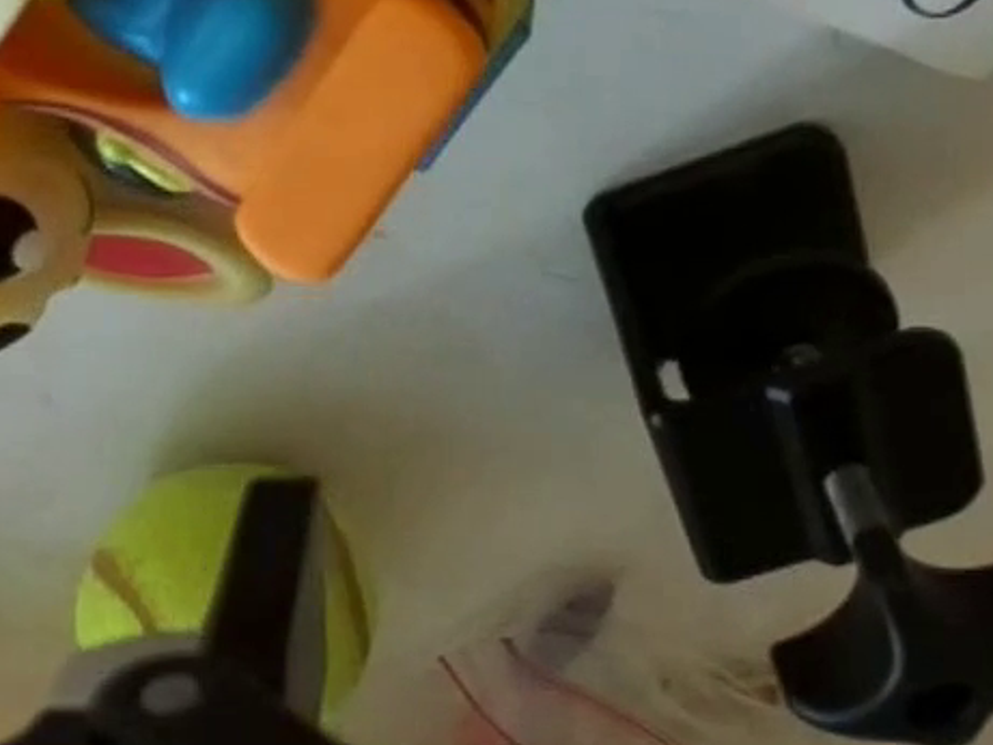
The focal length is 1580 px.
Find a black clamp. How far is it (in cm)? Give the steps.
Location: (806, 405)
Opposite edges: (679, 509), (968, 397)
Apparent size = √((968 − 679)² + (509 − 397)²) = 310 px
Actual size ≈ 5.4 cm
Distance = focal length × actual size ÷ apparent size = 1580 × 5.4 ÷ 310 = 27.5 cm
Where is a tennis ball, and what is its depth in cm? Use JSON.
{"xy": [147, 588], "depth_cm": 30.7}
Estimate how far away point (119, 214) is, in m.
0.296
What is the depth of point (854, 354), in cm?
27.2
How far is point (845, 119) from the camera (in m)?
0.312
